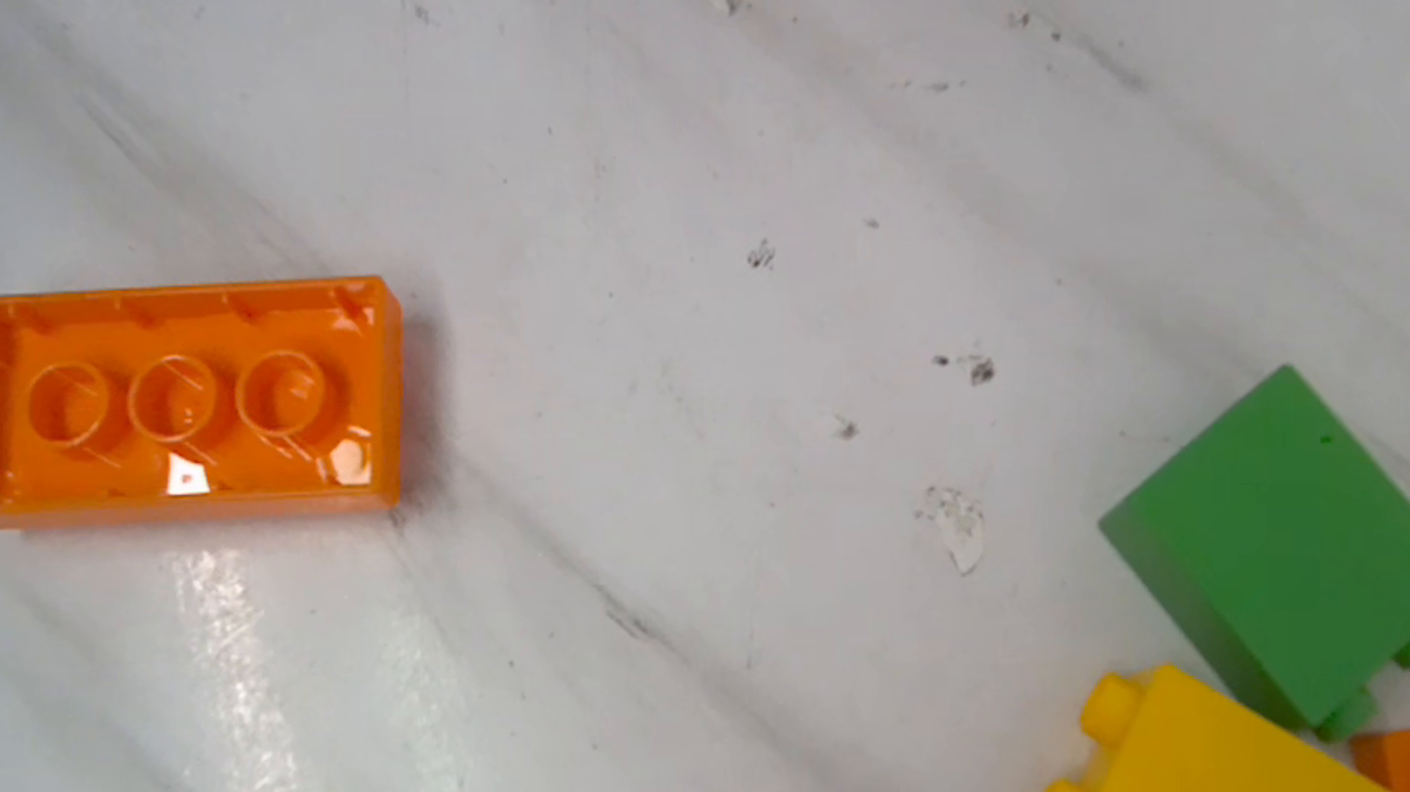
Q: Looking at the picture, what's the actual width of the small green studded plastic brick seen at [1271, 537]?
A: around 3.4 cm
Q: please estimate depth for the small green studded plastic brick seen at [1271, 537]
A: around 15.5 cm
